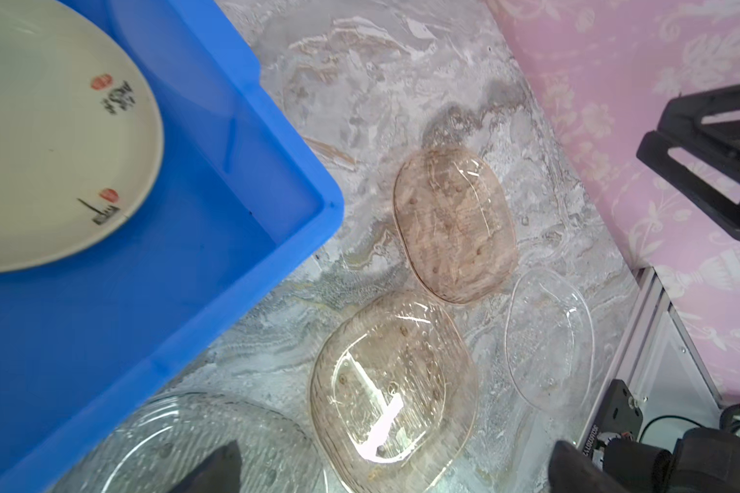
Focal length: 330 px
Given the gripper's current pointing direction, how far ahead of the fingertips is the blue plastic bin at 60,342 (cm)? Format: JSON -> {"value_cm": 8.3}
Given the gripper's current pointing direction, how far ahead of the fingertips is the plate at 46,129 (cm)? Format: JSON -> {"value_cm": 13.6}
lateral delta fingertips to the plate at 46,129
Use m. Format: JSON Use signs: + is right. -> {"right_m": -0.190}
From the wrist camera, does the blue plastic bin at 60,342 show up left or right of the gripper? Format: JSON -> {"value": "left"}
